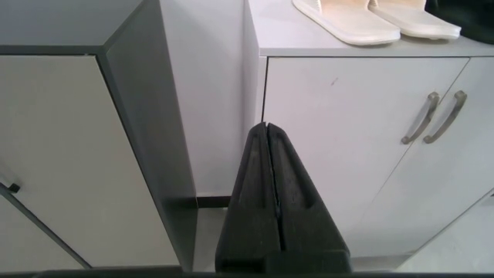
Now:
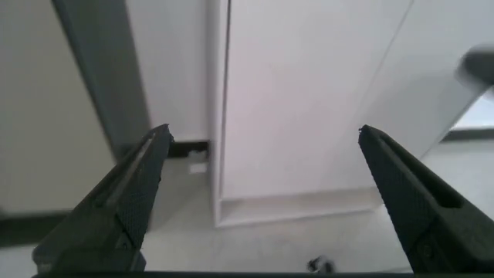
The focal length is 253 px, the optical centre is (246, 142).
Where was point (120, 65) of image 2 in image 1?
[157, 97]
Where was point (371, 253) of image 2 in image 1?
out of view
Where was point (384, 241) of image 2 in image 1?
out of view
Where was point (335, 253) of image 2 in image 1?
out of view
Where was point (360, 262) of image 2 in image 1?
out of view
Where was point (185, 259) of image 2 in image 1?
out of view
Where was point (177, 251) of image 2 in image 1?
out of view
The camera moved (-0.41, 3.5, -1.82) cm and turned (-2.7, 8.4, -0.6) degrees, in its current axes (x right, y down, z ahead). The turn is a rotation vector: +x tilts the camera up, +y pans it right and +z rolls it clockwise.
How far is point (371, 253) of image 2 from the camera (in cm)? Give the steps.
In image 1: out of view, so can't triangulate
Depth by eye ≈ 62.5 cm
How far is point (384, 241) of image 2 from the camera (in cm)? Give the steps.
In image 1: out of view, so can't triangulate
Depth by eye ≈ 64.9 cm
